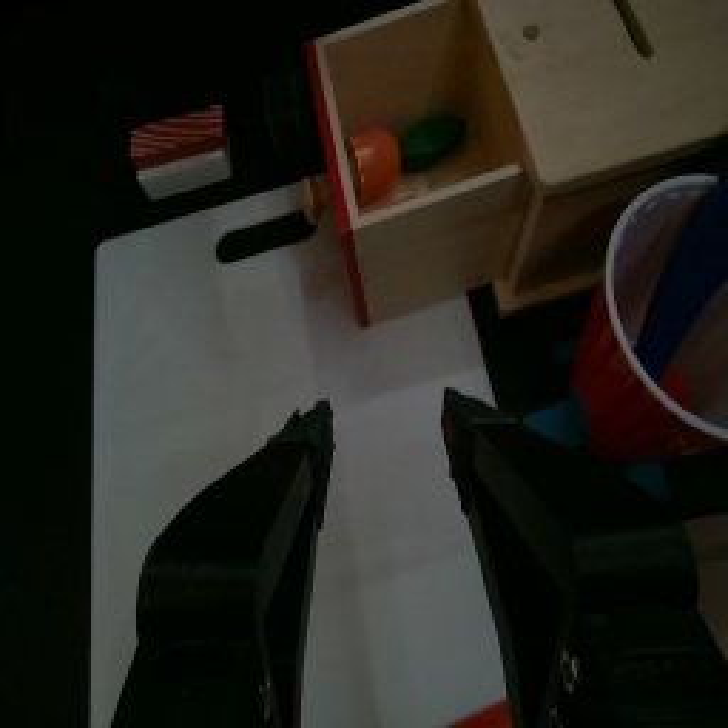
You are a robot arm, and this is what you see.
Depth-wise, the drawer @ (x=450, y=228) or the small red-and-white block: which comes first?
Answer: The drawer.
What would the small red-and-white block measure tip to tip, in cm?
Answer: 7.6 centimetres.
